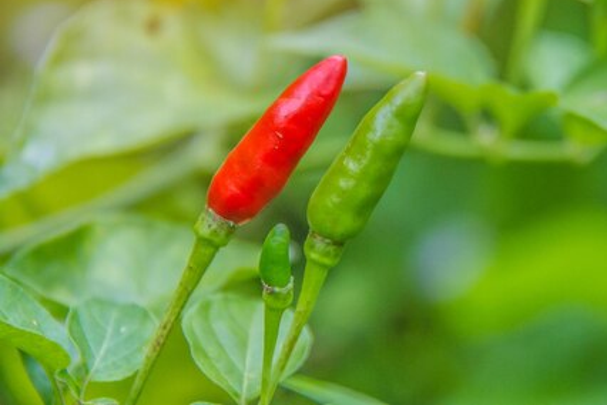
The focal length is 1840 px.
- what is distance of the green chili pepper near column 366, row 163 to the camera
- 27.6 cm
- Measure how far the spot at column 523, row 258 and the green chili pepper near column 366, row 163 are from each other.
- 24.1 cm
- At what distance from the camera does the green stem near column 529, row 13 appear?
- 38.3 cm
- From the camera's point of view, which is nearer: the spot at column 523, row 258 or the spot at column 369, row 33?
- the spot at column 369, row 33
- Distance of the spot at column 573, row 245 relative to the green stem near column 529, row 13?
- 14.4 cm
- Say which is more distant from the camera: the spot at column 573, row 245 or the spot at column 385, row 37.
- the spot at column 573, row 245
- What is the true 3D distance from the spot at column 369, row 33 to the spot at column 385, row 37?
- 0.3 cm
